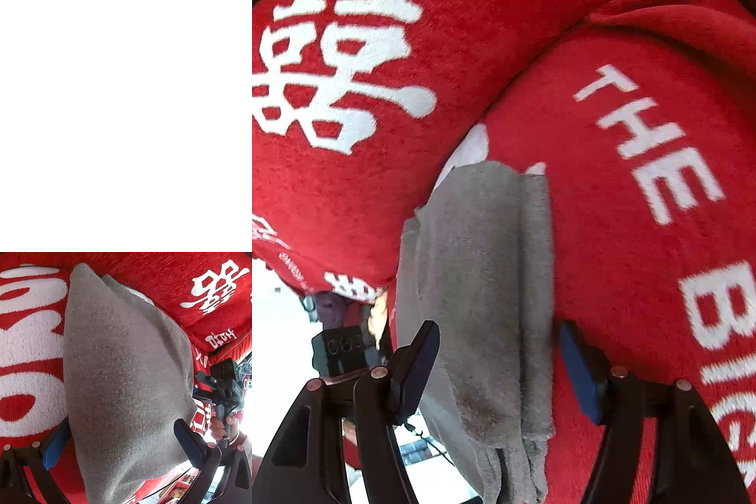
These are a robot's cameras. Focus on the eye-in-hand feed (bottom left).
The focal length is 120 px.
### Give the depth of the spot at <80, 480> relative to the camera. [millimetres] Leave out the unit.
95

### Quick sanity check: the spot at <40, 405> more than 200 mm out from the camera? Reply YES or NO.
NO

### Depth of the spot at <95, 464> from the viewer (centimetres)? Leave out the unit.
7.5

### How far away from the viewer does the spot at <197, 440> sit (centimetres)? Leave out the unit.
6.7

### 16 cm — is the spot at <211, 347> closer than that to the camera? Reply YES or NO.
NO

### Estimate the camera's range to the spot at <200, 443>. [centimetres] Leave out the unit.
6.4

